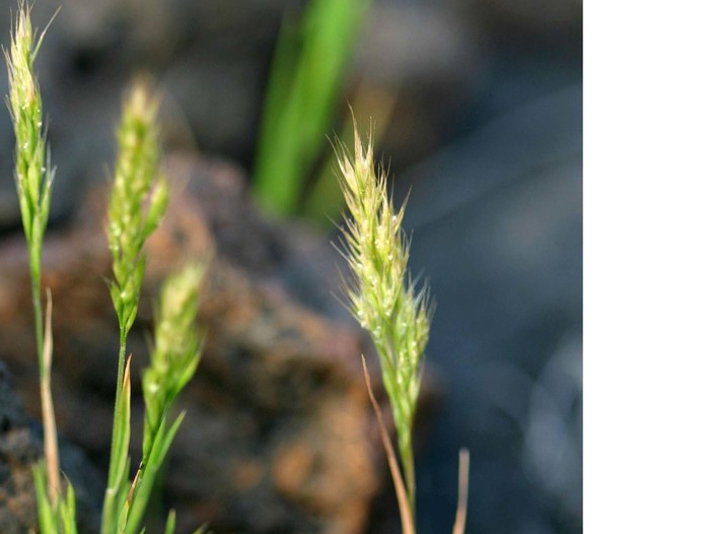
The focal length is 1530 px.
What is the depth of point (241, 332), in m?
0.218
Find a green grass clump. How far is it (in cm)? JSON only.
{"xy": [127, 495], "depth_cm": 16.9}
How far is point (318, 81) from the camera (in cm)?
26.5
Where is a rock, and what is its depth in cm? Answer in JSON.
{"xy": [244, 382], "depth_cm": 22.1}
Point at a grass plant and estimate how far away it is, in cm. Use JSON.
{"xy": [404, 378], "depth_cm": 17.2}
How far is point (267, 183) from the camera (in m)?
0.267
